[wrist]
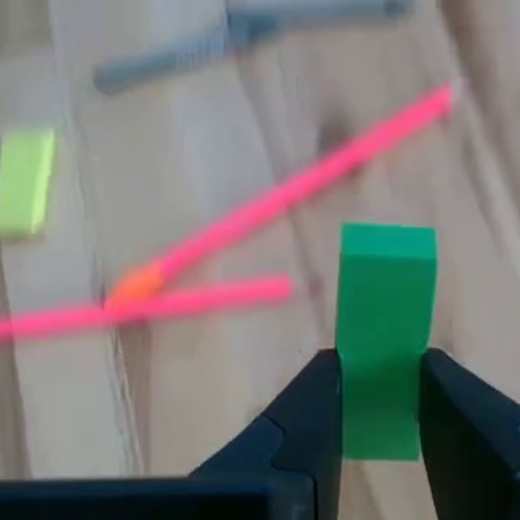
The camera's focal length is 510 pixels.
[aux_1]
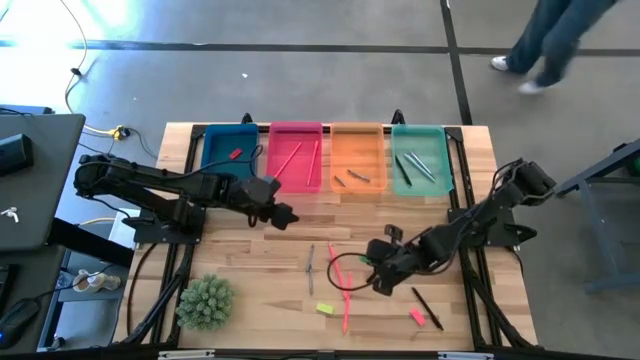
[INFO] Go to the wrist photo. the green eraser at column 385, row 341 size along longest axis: 4.8 centimetres.
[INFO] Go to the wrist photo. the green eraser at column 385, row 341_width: 1.8 centimetres.
